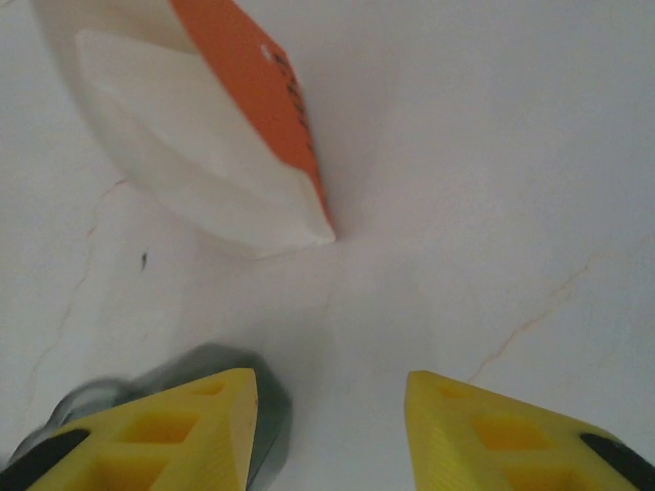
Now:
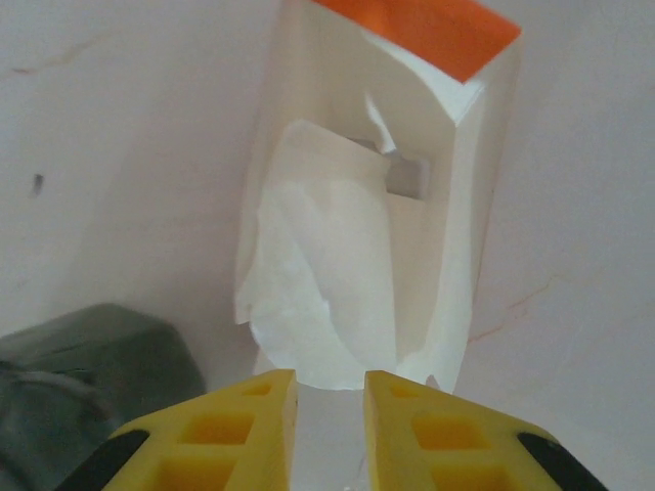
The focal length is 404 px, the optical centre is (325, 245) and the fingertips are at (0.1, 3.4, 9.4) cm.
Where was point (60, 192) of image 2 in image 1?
[160, 263]
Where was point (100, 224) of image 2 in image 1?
[192, 282]
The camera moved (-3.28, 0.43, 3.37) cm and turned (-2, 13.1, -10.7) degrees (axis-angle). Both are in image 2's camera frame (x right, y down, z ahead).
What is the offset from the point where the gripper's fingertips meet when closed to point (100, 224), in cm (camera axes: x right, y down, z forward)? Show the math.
Same point in image 1: (192, 282)
Lens distortion: small
Without the rotation = (192, 282) rotated by (2, -13.1, 10.7) degrees = (76, 234)
Disparity in x = 76 - 100 = -24 px
Pixels from centre = 76 - 325 = -249 px
Depth = (focal length * move right - pixels from centre * move ahead) / disparity = (404 * (-3.28) - (-249) * 3.37) / (-24) = (-1325.12 - (-839.13)) / (-24) = -485.99 / (-24) = 20.2 cm
Right of the camera = (x - centre x) * depth / focal length = (100 - 325) * 20.2 / 404 = -11.2 cm
Down from the camera = (y - centre y) * depth / focal length = (224 - 245) * 20.2 / 404 = -1.1 cm
From the fingertips = (right, down, depth) - fingertips = (-11.2, -1.1, 20.2) - (0.1, 3.4, 9.4) = (-11.3, -4.5, 10.8) cm
If I closed now, would that point be between the fingertips? no
